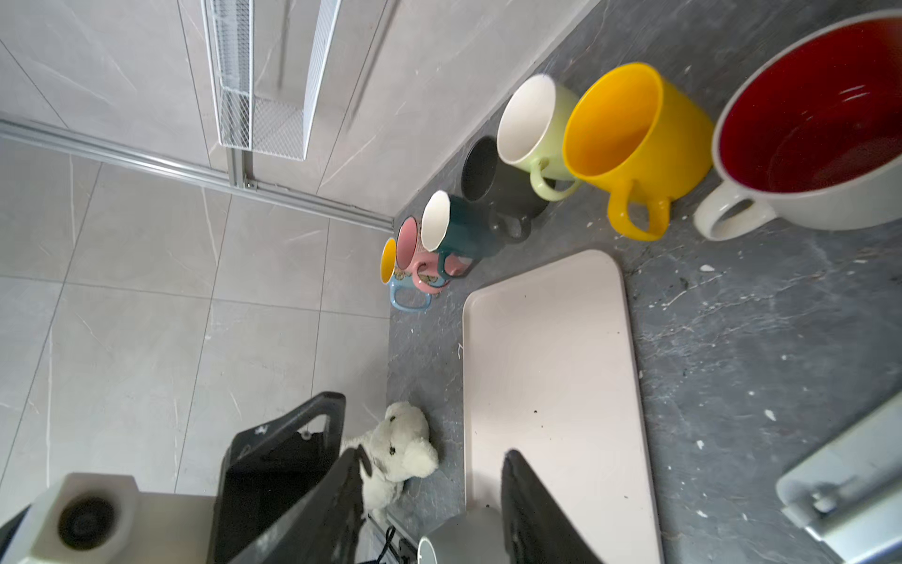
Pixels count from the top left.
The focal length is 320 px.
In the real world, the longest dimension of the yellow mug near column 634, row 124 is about 115 millimeters.
